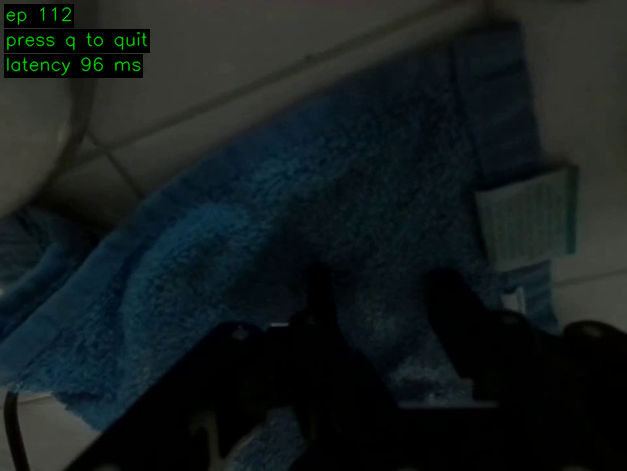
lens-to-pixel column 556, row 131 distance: 0.134 m
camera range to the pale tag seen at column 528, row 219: 0.145 m
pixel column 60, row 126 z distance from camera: 0.117 m
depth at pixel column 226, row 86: 0.128 m
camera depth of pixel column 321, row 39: 0.119 m
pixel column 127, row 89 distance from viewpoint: 0.130 m
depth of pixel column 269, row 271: 0.153 m
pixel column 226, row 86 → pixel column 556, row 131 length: 0.091 m
